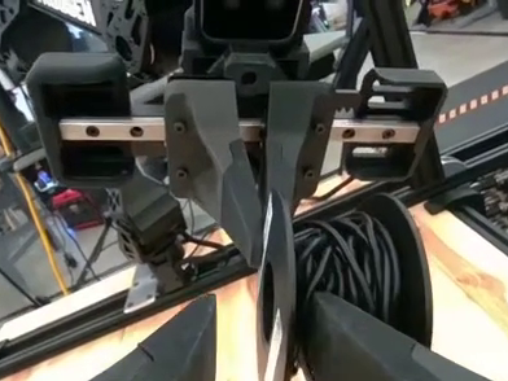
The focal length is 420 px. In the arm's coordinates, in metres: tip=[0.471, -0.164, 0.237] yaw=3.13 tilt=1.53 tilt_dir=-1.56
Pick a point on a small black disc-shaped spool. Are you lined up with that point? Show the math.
Small black disc-shaped spool: pixel (276, 272)
Going straight down, the gripper lands at: (281, 336)
Gap right in the image ~ 0.005 m
Gap up in the image ~ 0.007 m
Image right, in the arm's axes = (cos(yaw), sin(yaw)) = (cos(3.13), sin(3.13)) = (-1.000, 0.012)
Image up, in the arm's axes = (-sin(yaw), cos(yaw)) = (-0.012, -1.000)
Move = gap right * image right + gap up * image up = 0.005 * (-1.000, 0.012) + 0.007 * (-0.012, -1.000) = (-0.005, -0.007) m
Target = tip + move = (0.471, -0.164) + (-0.005, -0.007) = (0.466, -0.171) m
Distance to move = sqrt((-0.005)**2 + (-0.007)**2) = 0.009 m
Lined up (within 0.02 m)? 0.009 < 0.02, so yes
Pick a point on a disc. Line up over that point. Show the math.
Disc: pixel (412, 316)
Going straight down, the gripper lands at: (281, 336)
Gap right in the image ~ 0.034 m
Gap up in the image ~ 0.000 m
Image right, in the arm's axes = (cos(yaw), sin(yaw)) = (cos(3.13), sin(3.13)) = (-1.000, 0.012)
Image up, in the arm's axes = (-sin(yaw), cos(yaw)) = (-0.012, -1.000)
Move = gap right * image right + gap up * image up = 0.034 * (-1.000, 0.012) + 0.000 * (-0.012, -1.000) = (-0.034, 0.000) m
Target = tip + move = (0.471, -0.164) + (-0.034, 0.000) = (0.437, -0.164) m
Distance to move = sqrt((-0.034)**2 + 0.000**2) = 0.034 m
Lined up to begin with (within 0.02 m)? 0.034 >= 0.02, so no
